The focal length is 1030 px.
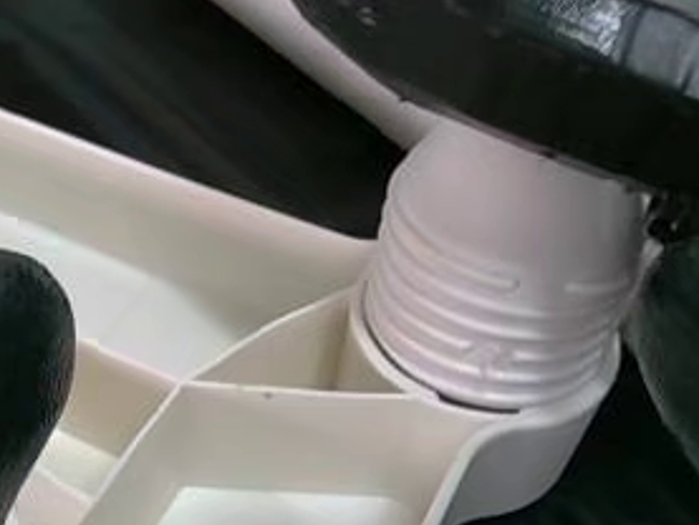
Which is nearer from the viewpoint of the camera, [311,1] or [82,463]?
[311,1]

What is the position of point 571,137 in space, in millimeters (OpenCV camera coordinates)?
(31, -17, 143)

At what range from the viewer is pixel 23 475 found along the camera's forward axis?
0.307ft

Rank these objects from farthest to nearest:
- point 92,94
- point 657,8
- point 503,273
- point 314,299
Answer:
point 92,94 → point 314,299 → point 503,273 → point 657,8

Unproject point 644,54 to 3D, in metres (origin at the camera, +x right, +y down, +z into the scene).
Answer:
(0.038, -0.027, 0.134)

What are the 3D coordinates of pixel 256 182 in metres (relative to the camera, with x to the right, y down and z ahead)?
(-0.026, -0.022, 0.286)

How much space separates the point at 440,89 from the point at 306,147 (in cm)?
15.7

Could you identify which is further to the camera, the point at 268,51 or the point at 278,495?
the point at 268,51

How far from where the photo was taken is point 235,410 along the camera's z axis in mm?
186

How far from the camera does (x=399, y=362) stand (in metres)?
0.201

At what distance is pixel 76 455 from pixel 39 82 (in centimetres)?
15.0

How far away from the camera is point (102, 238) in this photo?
0.254 meters

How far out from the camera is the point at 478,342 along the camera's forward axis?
194mm

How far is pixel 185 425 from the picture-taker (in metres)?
0.185

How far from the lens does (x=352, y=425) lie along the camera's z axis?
0.623 ft

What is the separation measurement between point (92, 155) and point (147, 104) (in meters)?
0.048

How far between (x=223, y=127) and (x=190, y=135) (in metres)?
0.011

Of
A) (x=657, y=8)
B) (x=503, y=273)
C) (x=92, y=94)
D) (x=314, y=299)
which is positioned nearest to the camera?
(x=657, y=8)

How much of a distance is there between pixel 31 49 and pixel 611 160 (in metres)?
0.230

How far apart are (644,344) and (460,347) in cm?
9.3

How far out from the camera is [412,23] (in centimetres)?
14.3

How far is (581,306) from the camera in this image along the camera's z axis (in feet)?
0.622
